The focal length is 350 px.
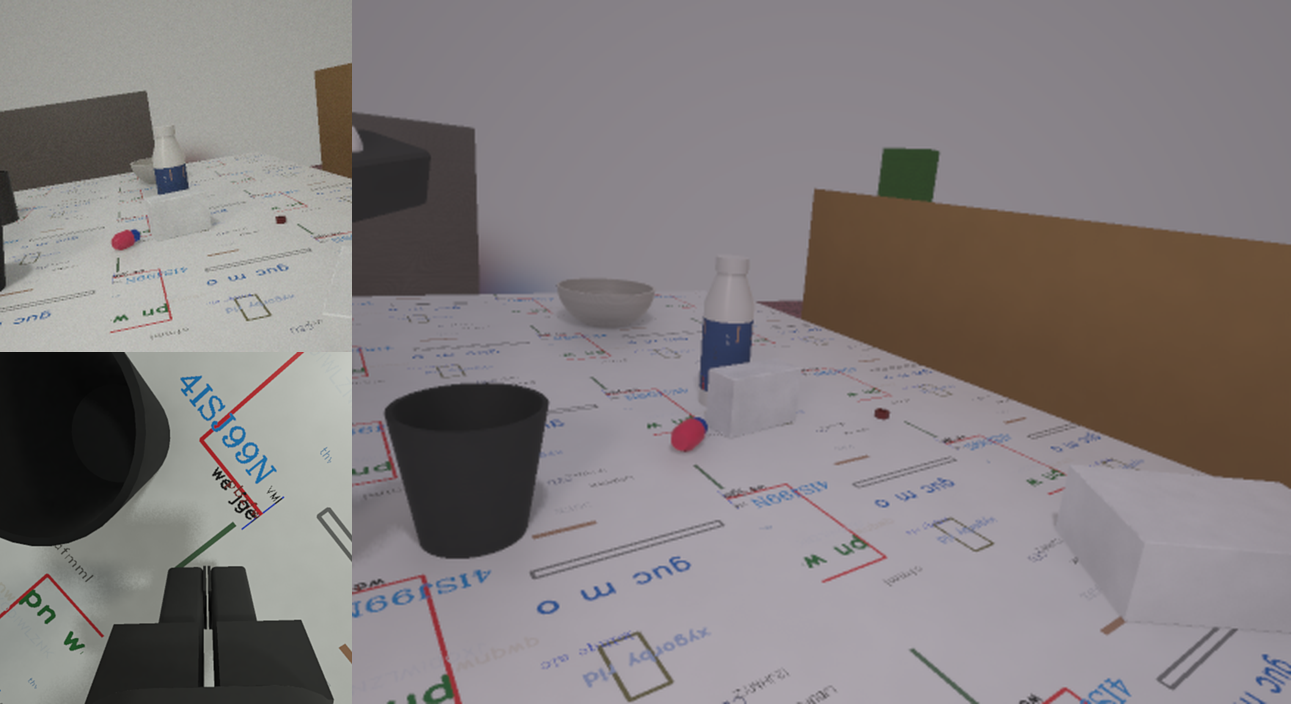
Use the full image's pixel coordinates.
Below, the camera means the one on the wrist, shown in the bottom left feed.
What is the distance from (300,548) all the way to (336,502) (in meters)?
0.03

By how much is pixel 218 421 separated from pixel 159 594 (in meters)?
0.10

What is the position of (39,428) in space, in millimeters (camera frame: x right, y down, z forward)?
(-61, -45, 165)

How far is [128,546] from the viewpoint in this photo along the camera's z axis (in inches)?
7.76

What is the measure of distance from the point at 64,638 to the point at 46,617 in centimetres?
1.6

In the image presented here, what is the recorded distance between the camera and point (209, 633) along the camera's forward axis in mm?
198

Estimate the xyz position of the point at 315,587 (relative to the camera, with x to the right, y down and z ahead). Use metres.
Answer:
(0.074, 0.031, 0.178)

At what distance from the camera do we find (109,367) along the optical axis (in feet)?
0.49

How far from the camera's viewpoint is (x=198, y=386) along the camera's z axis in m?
0.17

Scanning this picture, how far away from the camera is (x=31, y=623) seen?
0.22m

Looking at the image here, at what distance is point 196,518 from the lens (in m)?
0.18

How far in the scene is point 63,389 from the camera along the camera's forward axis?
16.6 cm

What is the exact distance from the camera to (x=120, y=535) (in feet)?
0.65

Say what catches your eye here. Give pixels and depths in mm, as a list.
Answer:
- cup [37,438]: 165 mm

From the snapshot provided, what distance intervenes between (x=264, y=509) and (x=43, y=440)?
0.11 meters
